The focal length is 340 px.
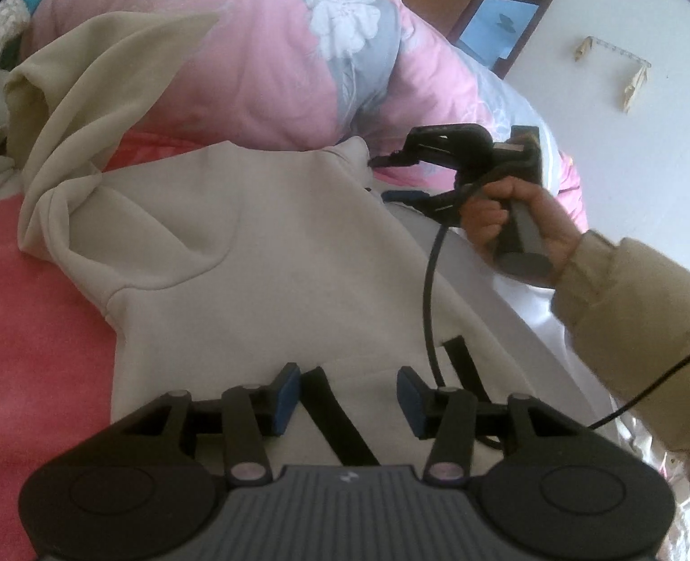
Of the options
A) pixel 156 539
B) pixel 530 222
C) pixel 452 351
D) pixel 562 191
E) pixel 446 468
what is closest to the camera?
pixel 156 539

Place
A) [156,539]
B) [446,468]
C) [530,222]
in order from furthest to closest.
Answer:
[530,222] > [446,468] > [156,539]

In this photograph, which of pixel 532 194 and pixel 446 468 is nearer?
pixel 446 468

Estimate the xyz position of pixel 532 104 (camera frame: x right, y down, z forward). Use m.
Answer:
(1.113, -1.072, 1.590)

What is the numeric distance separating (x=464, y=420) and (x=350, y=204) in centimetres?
22.5

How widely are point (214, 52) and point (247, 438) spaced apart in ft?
1.039

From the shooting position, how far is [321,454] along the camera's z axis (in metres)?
0.122

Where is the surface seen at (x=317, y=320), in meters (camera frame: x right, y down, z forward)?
(-0.015, 0.021, 0.179)

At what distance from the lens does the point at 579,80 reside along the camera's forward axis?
129.3 centimetres

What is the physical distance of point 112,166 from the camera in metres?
0.221

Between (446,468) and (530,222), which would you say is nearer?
(446,468)

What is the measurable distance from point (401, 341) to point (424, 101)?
36.6 cm

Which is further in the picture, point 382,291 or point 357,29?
point 357,29

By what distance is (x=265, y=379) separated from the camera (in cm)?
13.7

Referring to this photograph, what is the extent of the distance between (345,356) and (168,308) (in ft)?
0.291

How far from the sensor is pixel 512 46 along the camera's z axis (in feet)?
5.480

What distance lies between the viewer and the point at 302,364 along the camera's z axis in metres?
0.153

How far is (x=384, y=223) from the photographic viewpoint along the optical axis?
0.268m

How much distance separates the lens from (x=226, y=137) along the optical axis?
31.0 centimetres

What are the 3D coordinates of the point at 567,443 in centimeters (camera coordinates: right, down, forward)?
(5.3, 3.8, 6.0)

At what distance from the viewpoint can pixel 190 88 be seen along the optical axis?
0.250 meters

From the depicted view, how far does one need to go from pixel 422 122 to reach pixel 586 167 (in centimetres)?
149.1

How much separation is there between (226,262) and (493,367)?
0.183 meters
